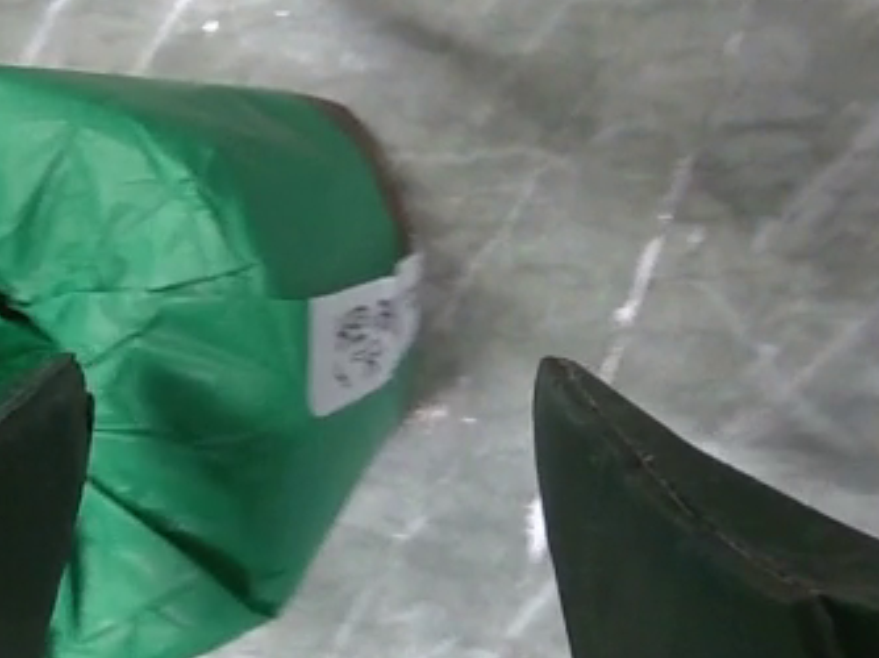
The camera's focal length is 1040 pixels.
From the fingertips, the distance to the green package at x=59, y=264 comes to 4.2 centimeters.
